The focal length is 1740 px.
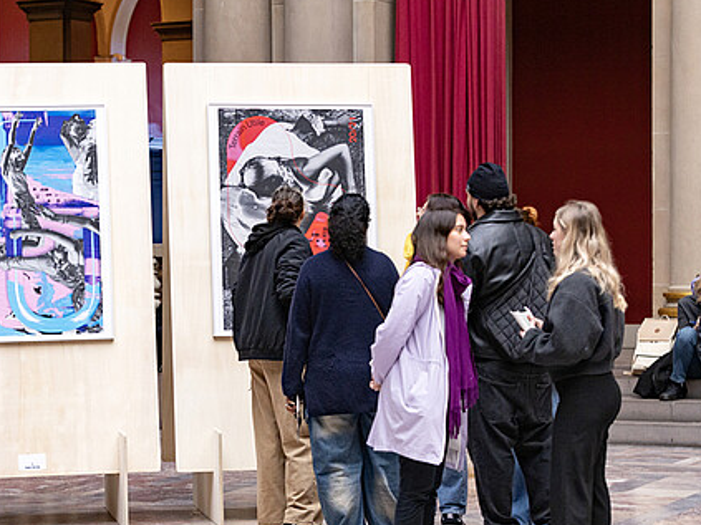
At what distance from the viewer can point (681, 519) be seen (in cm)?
954

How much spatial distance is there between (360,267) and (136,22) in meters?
23.3

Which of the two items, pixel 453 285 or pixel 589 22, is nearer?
pixel 453 285

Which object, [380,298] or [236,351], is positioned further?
[236,351]

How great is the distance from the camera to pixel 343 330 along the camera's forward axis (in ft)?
25.4

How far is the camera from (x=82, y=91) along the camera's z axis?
947cm

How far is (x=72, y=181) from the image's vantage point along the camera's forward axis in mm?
9428

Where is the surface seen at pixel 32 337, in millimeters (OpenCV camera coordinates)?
(-1732, 406, 9395)

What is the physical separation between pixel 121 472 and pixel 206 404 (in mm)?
592

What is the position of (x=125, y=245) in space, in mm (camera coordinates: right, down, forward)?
(-1240, -92, 9528)

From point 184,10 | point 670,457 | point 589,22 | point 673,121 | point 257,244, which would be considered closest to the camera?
point 257,244

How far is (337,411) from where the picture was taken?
7725 mm

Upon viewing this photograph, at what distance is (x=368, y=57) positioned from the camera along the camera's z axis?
16814mm

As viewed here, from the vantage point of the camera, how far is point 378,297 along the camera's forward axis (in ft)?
25.6

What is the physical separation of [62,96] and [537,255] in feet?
9.30

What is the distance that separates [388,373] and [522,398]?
1095mm

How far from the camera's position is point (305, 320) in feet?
25.7

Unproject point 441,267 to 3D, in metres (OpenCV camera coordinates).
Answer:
(0.38, 0.02, 7.29)

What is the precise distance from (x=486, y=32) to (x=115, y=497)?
7812 mm

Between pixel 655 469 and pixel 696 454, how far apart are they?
1099mm

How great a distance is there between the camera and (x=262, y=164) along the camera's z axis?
955 centimetres

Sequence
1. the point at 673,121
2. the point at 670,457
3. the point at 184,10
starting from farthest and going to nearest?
the point at 184,10 → the point at 673,121 → the point at 670,457

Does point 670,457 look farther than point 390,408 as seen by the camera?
Yes
